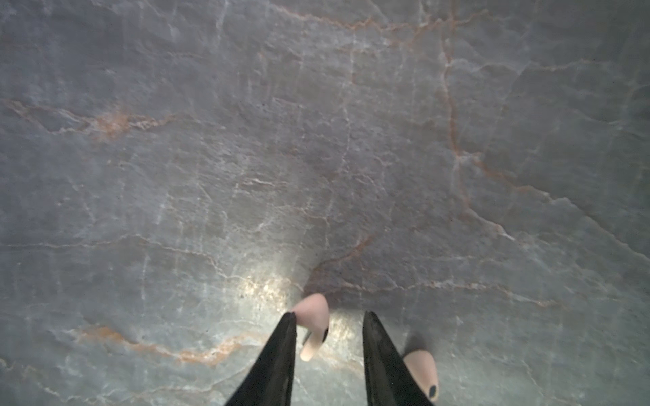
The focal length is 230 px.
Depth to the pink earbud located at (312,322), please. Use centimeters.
10.0 cm
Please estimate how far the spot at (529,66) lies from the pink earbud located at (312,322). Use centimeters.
13.2 cm
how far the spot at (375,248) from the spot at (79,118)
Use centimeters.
14.7 cm
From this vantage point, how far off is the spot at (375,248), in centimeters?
10.2 cm
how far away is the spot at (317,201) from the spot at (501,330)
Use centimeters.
10.0 cm
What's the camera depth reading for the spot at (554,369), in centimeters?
10.4 cm
